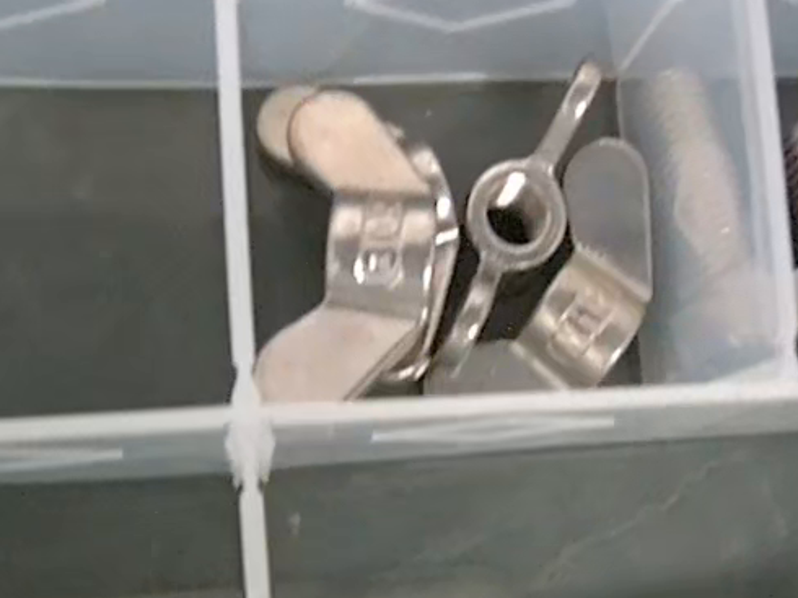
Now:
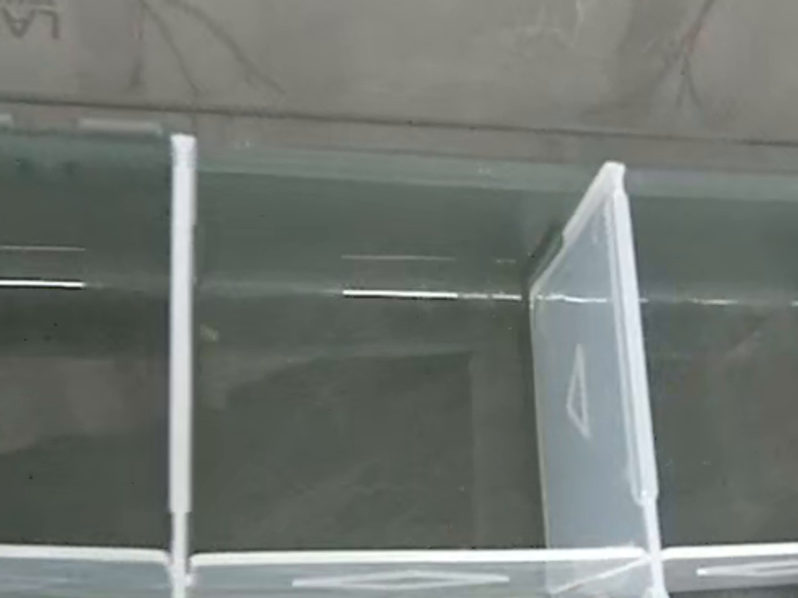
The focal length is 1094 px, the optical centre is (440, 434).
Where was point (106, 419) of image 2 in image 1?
out of view
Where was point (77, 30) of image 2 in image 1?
out of view
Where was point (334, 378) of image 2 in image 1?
out of view
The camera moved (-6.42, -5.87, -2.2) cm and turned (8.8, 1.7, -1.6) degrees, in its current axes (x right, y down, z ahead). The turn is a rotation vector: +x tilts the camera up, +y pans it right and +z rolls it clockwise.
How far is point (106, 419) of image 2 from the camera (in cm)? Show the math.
Same point in image 1: out of view, so can't triangulate
Depth ≈ 21.2 cm
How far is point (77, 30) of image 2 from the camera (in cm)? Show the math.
Same point in image 1: out of view, so can't triangulate
Depth ≈ 23.1 cm
